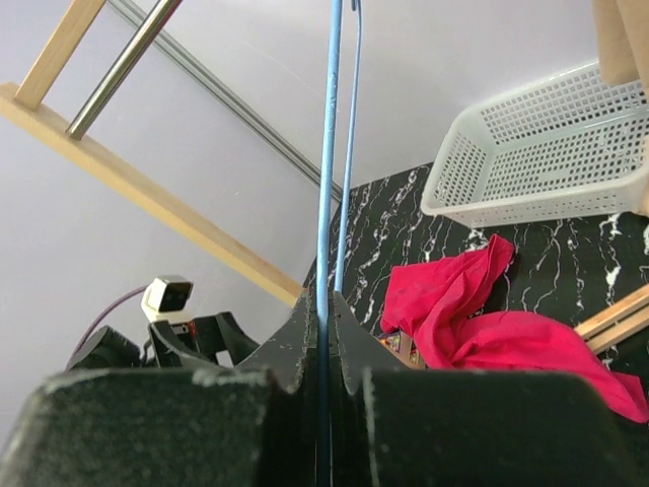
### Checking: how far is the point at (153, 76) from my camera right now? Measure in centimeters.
91.0

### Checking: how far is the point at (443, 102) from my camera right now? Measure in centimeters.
80.4

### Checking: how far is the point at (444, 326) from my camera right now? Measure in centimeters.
56.6

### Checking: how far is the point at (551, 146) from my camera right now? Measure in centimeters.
70.7

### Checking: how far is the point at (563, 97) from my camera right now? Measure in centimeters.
66.4

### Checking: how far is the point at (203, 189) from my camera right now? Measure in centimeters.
95.9

